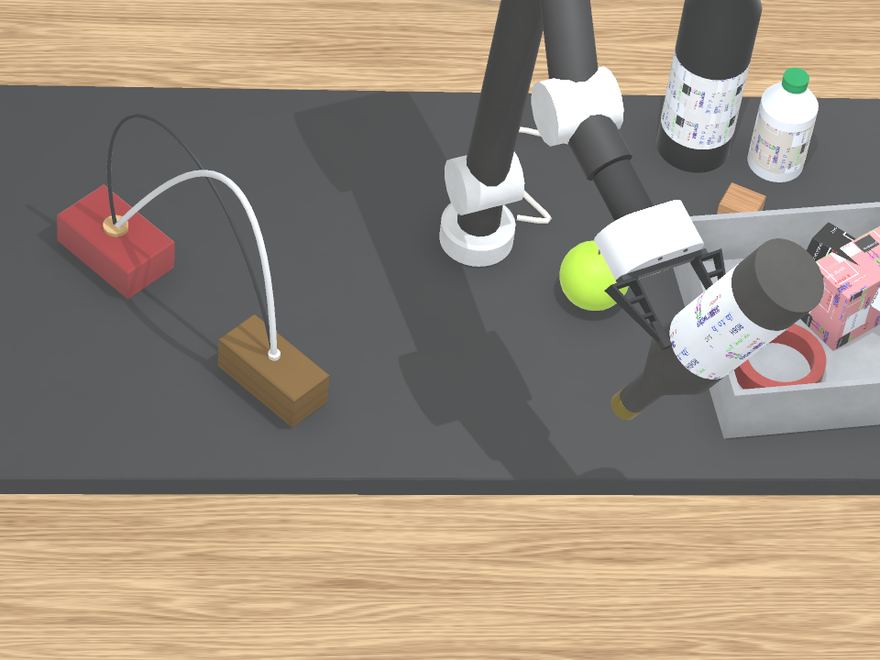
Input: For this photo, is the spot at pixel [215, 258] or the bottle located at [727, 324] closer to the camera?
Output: the bottle located at [727, 324]
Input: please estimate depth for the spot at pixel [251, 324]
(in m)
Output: 3.2 metres
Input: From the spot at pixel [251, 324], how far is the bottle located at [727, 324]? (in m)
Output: 0.7 metres
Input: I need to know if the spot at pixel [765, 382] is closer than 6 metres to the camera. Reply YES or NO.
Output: YES
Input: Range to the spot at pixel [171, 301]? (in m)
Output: 3.3 metres
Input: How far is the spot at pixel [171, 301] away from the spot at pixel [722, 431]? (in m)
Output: 0.6 metres
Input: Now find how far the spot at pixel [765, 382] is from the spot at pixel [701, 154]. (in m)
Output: 0.3 metres
